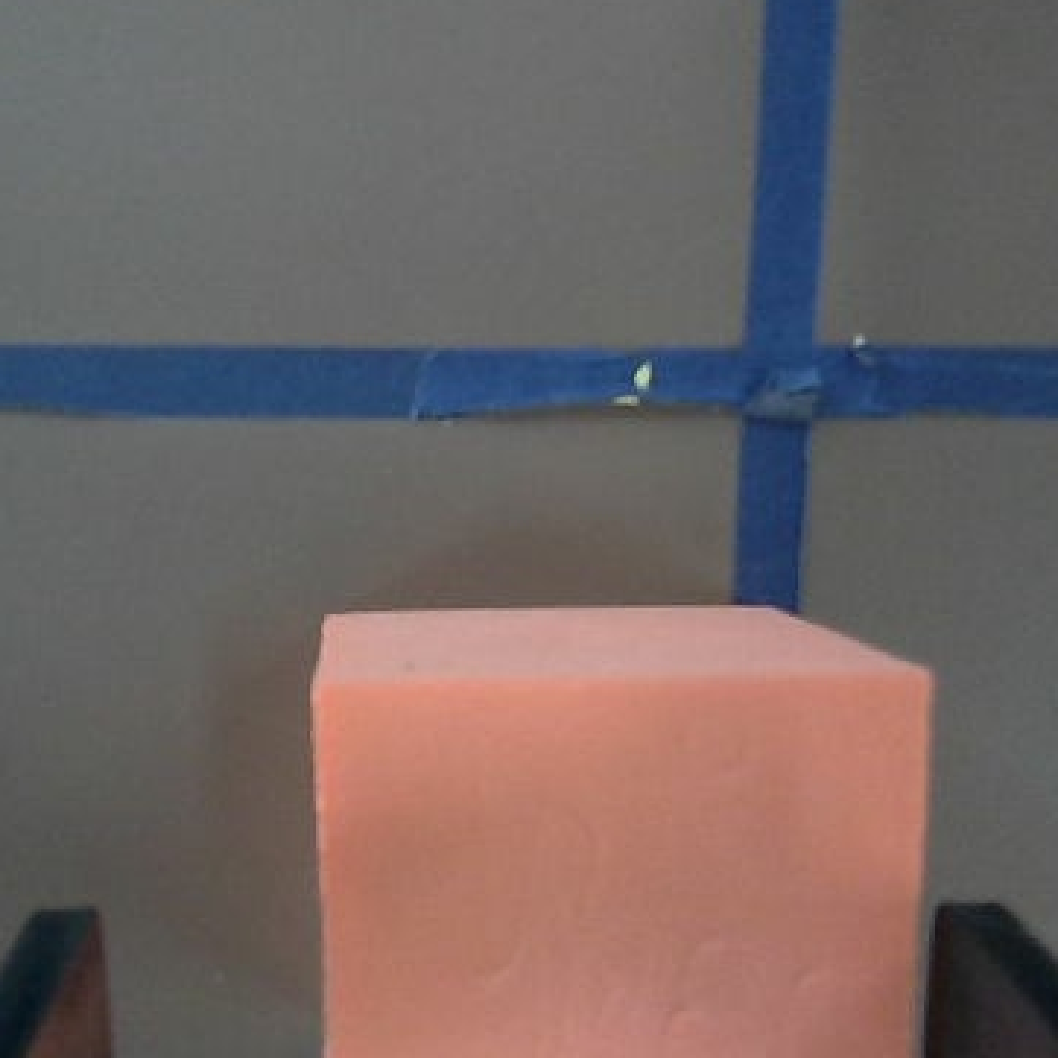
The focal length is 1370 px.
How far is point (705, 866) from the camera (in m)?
0.137
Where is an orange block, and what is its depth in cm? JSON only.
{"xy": [621, 834], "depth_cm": 13.7}
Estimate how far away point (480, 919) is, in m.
0.138
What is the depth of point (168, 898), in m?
0.200
